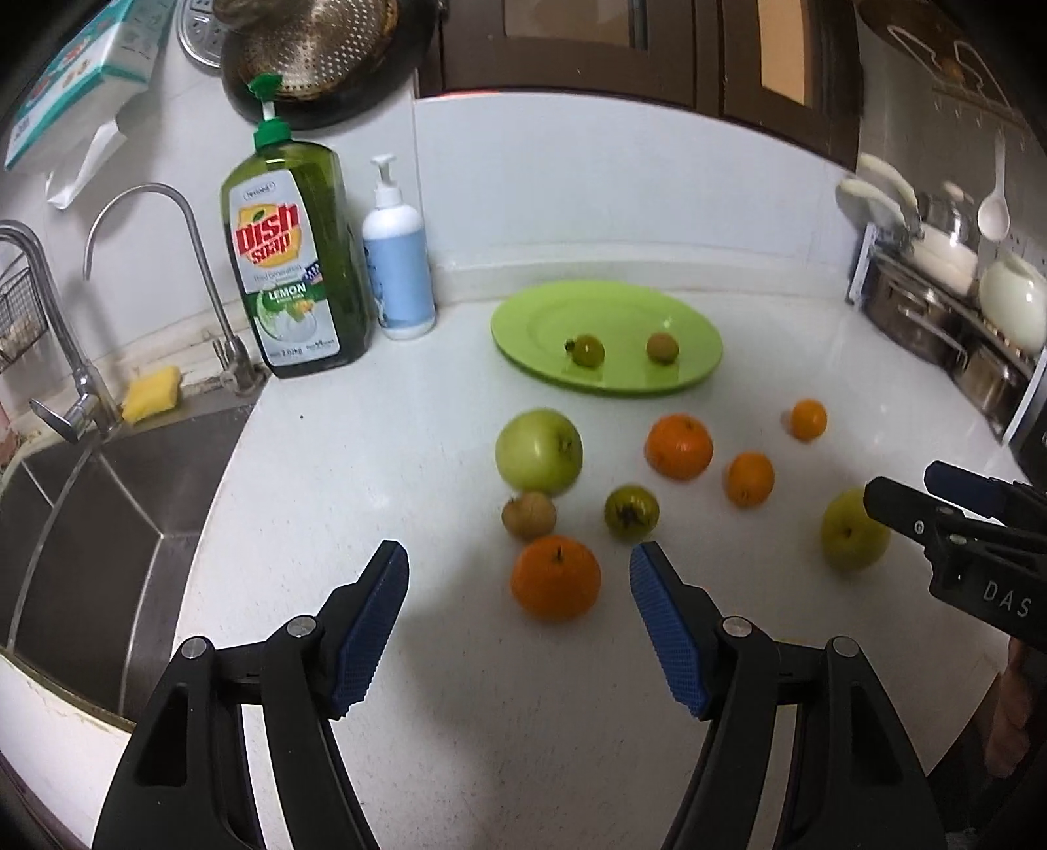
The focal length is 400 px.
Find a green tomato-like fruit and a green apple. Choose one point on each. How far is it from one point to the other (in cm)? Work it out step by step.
Green tomato-like fruit: pixel (631, 512), depth ≈ 19.6 cm
Green apple: pixel (537, 450), depth ≈ 20.8 cm
Offset in the image plane ≈ 5.7 cm
Depth offset = 20.8 - 19.6 = 1.2 cm
Total distance = √(offset in the image plane² + depth offset²) = √(5.7² + 1.2²) = 5.8 cm
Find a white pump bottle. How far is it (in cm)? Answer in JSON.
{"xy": [397, 261], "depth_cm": 32.6}
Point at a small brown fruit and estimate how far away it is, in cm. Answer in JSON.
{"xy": [661, 348], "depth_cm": 32.2}
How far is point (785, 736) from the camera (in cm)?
11.8
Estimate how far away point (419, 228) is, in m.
0.321
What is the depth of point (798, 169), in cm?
37.3
